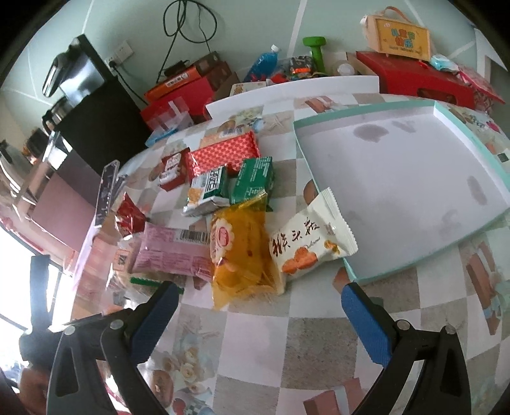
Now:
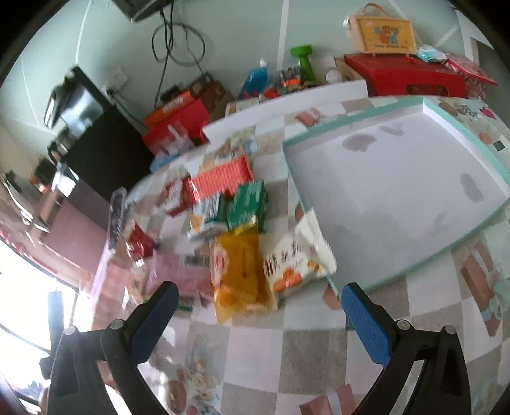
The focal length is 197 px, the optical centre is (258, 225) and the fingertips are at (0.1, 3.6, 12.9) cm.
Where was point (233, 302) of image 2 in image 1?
[235, 283]
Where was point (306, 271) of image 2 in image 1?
[322, 252]
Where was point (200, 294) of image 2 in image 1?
[195, 274]
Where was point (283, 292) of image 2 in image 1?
[292, 274]
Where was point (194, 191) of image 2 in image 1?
[194, 164]
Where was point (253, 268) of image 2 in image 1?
[258, 246]
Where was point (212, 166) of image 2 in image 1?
[215, 139]
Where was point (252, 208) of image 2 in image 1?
[258, 183]
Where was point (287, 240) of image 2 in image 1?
[299, 218]
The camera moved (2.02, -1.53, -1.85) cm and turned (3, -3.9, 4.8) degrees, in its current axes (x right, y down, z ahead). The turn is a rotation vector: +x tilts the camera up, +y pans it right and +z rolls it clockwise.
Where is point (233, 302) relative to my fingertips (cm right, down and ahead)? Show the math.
In image 1: (235, 283)
Lens distortion: small
Corrected for the turn = (235, 283) rotated by (-3, 3.9, -4.8) degrees = (254, 295)
Disparity in x = 254 - 233 = 21 px
Pixels from centre = 254 - 258 = -4 px
Depth = (focal length · move right - pixels from centre · move ahead) / disparity = (197 · 2.02 - (-4) · (-1.85)) / 21 = (397.94 - 7.4) / 21 = 390.54 / 21 = 18.6 cm
Right of the camera ≈ -2.5 cm
Down from the camera ≈ 7.8 cm
From the fingertips = (right, down, depth) - fingertips = (-2.5, 7.8, 18.6) - (0.1, 3.6, 12.9) = (-2.6, 4.2, 5.7) cm
Between the fingers? no
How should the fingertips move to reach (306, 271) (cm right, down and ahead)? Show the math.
In image 1: (322, 252)
Lens distortion: small
Corrected for the turn = (322, 252) rotated by (-3, 3.9, -4.8) degrees = (340, 257)
Disparity in x = 340 - 306 = 34 px
Pixels from centre = 340 - 258 = 82 px
Depth = (focal length · move right - pixels from centre · move ahead) / disparity = (197 · 2.02 - 82 · (-1.85)) / 34 = (397.94 - (-151.7)) / 34 = 549.64 / 34 = 16.2 cm
Right of the camera ≈ 4.1 cm
Down from the camera ≈ 4.0 cm
From the fingertips = (right, down, depth) - fingertips = (4.1, 4.0, 16.2) - (0.1, 3.6, 12.9) = (4.0, 0.4, 3.3) cm
Between the fingers? no
